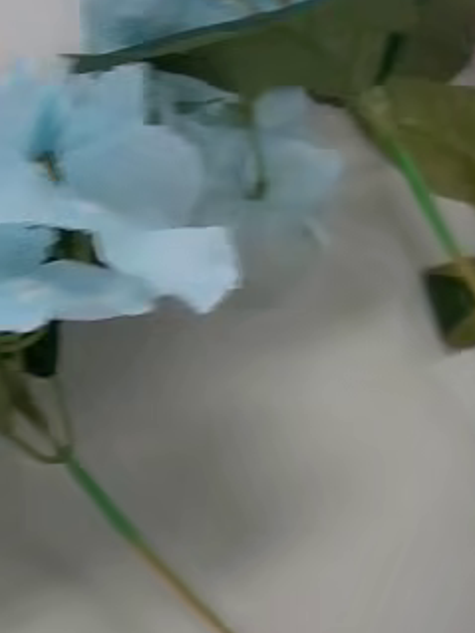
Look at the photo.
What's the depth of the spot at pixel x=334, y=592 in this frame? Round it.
0.24 m
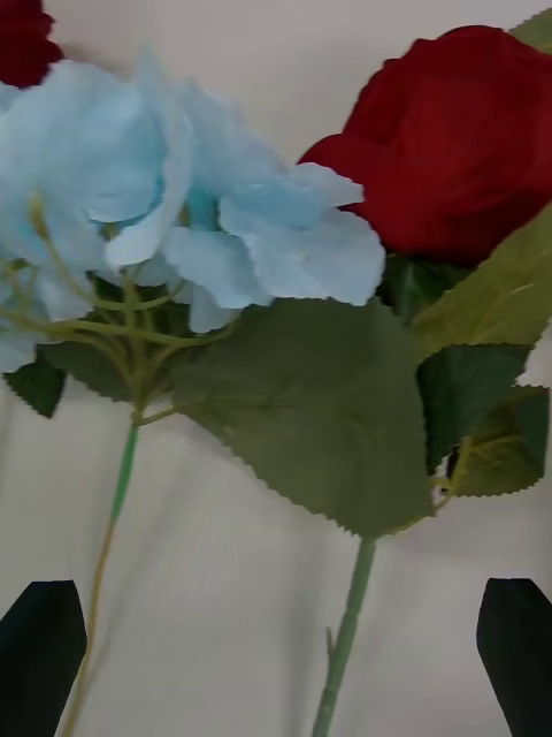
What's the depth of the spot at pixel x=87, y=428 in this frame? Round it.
0.21 m
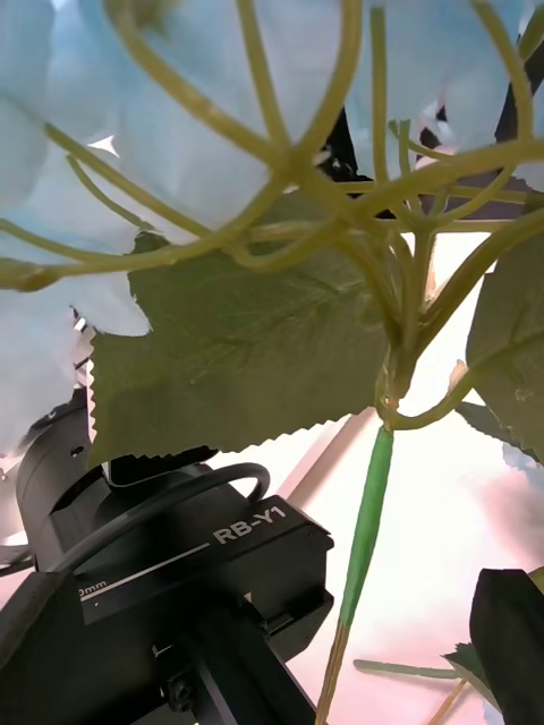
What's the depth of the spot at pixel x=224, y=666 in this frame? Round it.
0.13 m
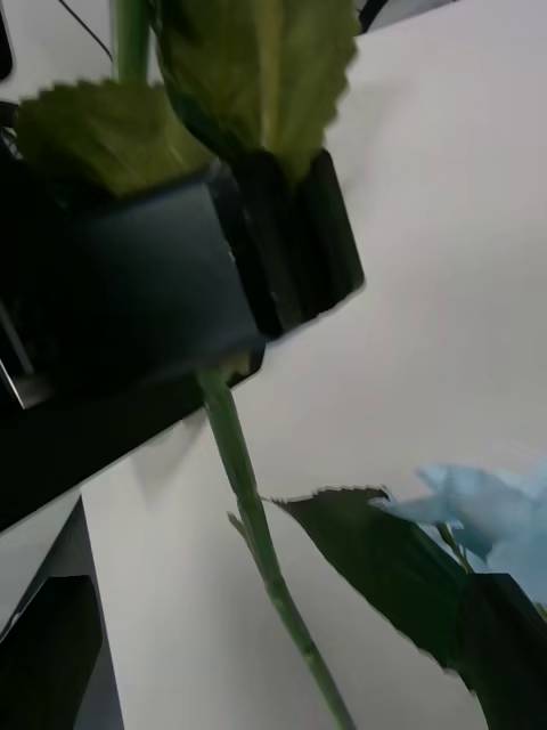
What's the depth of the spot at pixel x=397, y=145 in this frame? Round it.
0.41 m
